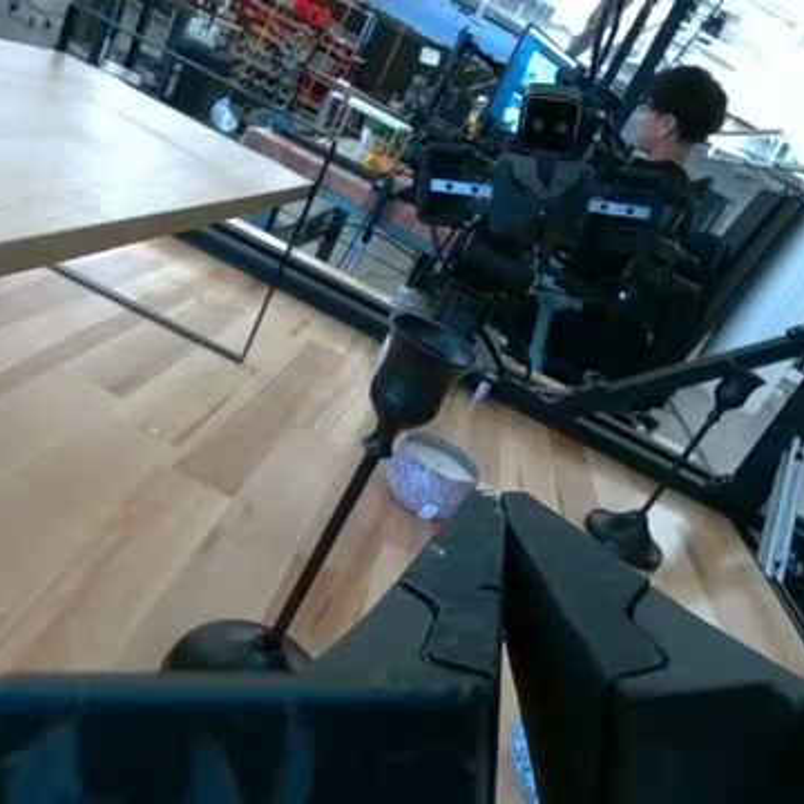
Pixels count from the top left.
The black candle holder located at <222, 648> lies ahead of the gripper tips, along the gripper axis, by 0.129 meters.
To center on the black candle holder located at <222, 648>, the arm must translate left.
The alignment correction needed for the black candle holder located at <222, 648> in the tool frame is 0.088 meters to the left and 0.123 meters down.
